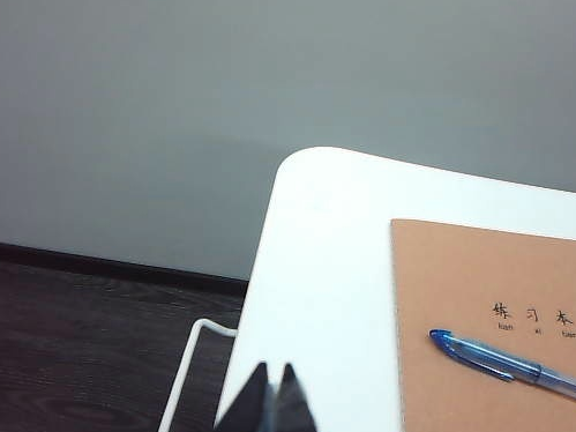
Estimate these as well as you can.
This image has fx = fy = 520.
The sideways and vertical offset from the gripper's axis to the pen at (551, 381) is 5.6 inches to the right and 7.1 inches down.
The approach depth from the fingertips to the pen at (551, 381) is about 5.9 inches.
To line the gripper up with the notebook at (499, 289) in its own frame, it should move 5.2 inches to the right and 6.8 inches down.
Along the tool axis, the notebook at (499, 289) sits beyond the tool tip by 8.8 inches.
